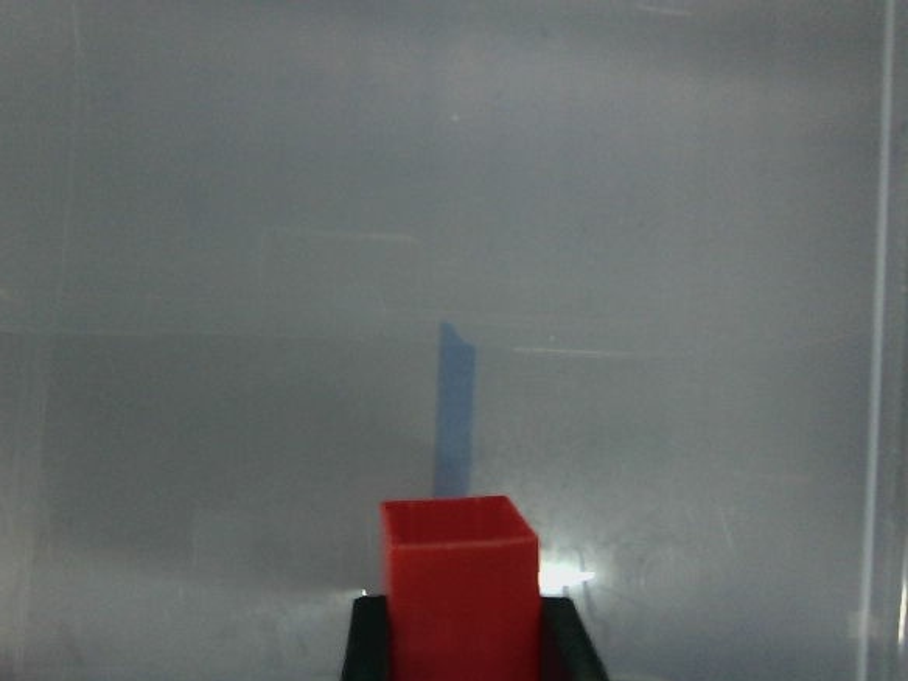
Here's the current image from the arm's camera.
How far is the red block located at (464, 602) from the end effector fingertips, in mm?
about 21 mm
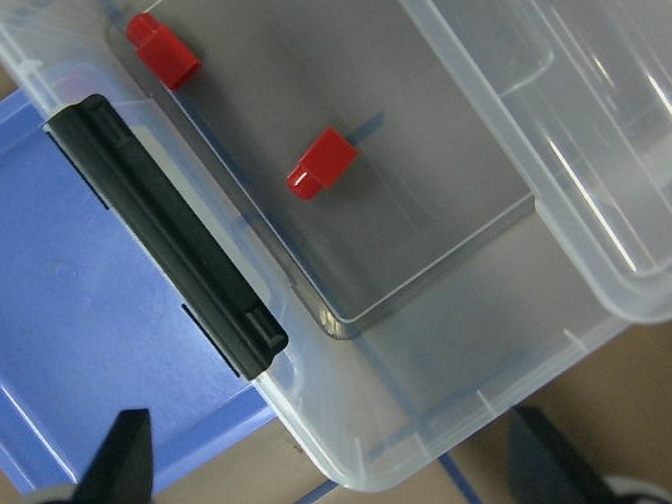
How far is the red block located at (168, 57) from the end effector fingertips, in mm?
about 340 mm
